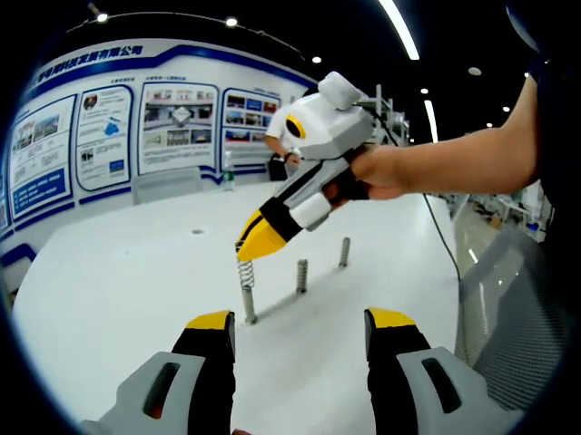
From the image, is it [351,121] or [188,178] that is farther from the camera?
[188,178]

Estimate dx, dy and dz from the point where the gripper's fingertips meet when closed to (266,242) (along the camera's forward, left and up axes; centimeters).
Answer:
(5.3, 2.9, 4.1)

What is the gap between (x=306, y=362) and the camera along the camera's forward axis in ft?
0.554

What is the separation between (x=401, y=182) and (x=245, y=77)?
2737mm

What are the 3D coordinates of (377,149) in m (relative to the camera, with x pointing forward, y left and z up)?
(0.174, -0.083, 0.074)

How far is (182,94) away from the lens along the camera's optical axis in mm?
1526

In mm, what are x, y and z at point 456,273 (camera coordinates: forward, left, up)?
(312, -365, -115)

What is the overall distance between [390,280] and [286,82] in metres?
3.192

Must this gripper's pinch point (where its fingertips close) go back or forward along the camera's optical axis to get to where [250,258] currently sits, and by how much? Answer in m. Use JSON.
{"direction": "forward", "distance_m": 0.059}

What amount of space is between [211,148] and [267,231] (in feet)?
7.683

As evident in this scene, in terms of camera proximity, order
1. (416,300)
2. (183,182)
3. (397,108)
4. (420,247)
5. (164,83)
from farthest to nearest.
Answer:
(397,108) > (164,83) > (183,182) > (420,247) > (416,300)

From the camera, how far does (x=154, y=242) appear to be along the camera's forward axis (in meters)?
0.397

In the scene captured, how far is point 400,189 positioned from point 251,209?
583 millimetres

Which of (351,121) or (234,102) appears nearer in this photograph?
(351,121)

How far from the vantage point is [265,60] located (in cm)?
205.4

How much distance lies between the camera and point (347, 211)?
72.8cm

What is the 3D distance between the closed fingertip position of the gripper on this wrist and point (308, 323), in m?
0.132

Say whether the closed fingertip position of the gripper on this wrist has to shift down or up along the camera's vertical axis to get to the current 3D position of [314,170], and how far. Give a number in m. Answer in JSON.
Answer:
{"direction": "up", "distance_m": 0.113}

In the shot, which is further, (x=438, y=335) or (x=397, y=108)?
(x=397, y=108)

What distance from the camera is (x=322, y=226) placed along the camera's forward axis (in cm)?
56.5

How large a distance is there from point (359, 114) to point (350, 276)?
0.267 meters

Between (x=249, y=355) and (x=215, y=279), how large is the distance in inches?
6.34

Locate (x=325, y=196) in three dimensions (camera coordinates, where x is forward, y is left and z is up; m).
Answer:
(0.168, -0.027, 0.023)

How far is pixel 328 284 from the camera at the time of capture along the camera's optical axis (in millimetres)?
308

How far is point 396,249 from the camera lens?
431mm

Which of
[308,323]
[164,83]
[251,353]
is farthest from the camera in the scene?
[164,83]

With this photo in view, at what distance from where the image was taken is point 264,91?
227.4 centimetres
